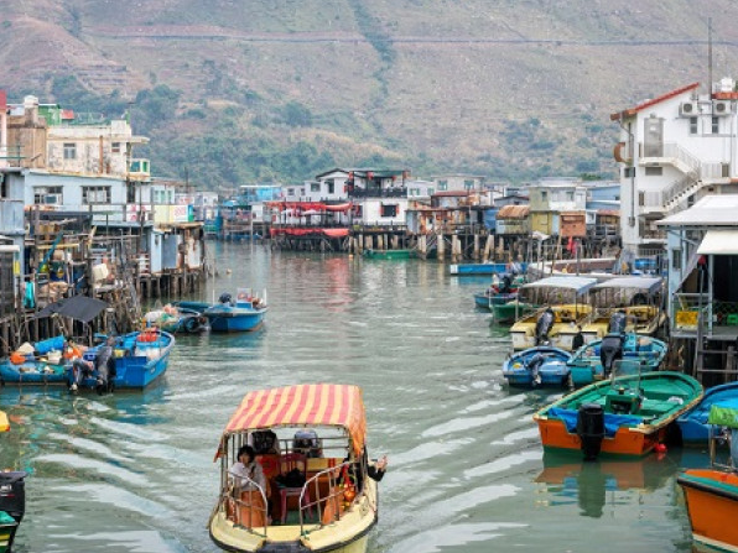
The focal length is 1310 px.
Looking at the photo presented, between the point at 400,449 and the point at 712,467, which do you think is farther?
the point at 400,449

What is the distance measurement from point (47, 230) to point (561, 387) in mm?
27773

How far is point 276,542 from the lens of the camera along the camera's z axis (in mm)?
18378

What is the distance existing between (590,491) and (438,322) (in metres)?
31.2

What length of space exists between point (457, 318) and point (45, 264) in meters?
18.3

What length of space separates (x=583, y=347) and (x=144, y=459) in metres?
14.8

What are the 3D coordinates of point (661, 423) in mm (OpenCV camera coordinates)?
(6242, 3143, 28024)

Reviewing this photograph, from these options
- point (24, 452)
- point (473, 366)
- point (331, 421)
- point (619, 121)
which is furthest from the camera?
point (619, 121)

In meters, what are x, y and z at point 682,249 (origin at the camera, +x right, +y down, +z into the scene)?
(8.75, -0.76, 36.68)

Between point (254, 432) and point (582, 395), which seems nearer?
point (254, 432)

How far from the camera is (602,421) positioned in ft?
91.2

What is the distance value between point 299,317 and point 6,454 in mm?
31188

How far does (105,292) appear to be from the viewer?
52.6 metres

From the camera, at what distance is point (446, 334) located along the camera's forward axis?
51884mm

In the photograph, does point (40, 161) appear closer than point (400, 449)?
No

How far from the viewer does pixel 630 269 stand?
59.1 m

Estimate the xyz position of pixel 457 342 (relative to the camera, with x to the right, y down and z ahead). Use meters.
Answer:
(3.32, 2.46, 49.17)

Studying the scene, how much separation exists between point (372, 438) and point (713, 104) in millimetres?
37429

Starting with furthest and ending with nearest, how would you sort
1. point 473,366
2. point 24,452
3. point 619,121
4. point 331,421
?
point 619,121
point 473,366
point 24,452
point 331,421

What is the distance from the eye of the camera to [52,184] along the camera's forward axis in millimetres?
65244

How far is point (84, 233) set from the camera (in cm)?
5976

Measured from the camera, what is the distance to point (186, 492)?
25.5 meters

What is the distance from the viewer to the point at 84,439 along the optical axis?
30275 millimetres
